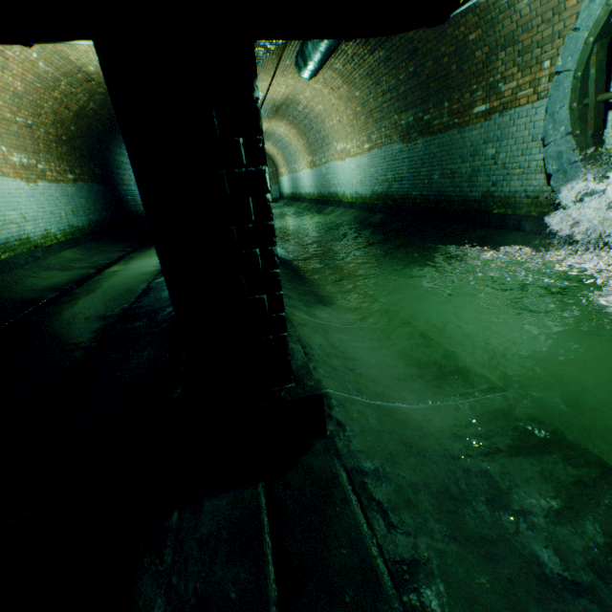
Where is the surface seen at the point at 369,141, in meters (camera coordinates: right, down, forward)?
(2.04, -5.30, 9.84)

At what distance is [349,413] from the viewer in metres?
1.58

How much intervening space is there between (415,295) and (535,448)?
2.71 m

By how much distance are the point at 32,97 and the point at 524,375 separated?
1131 centimetres

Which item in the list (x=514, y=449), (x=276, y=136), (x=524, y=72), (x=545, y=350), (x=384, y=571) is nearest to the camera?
(x=384, y=571)

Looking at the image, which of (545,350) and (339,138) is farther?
(339,138)

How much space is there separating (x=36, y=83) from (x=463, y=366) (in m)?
10.8

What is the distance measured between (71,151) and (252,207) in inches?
492

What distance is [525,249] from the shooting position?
15.3 ft

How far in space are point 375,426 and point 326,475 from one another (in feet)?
1.47

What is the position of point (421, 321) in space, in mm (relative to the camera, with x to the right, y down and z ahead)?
(1296, 177, 3441)

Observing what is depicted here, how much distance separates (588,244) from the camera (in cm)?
404

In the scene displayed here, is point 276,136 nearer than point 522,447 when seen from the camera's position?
No

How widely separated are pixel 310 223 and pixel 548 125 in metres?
9.38

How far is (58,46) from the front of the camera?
6.44 metres

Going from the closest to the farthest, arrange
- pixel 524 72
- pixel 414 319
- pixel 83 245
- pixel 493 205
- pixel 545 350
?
pixel 545 350, pixel 414 319, pixel 524 72, pixel 493 205, pixel 83 245

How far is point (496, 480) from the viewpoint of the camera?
143cm

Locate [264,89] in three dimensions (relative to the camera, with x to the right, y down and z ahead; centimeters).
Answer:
(-148, -771, 1090)

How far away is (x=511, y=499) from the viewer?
134 centimetres

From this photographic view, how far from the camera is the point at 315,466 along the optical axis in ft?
4.13

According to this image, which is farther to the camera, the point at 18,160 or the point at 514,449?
the point at 18,160

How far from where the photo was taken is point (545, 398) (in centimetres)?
215

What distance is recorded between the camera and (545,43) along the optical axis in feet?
14.0
